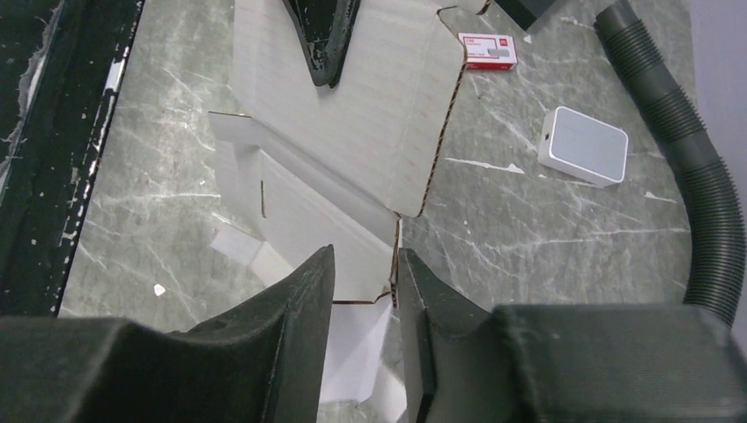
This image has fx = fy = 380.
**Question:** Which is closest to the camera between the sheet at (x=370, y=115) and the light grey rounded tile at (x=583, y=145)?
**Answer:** The sheet.

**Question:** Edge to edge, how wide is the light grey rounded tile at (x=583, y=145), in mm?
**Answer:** About 74 millimeters.

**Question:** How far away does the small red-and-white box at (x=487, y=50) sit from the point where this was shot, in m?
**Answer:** About 0.449 meters.

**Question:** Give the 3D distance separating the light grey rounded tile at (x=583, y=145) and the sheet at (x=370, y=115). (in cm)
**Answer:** About 38.0 centimeters.

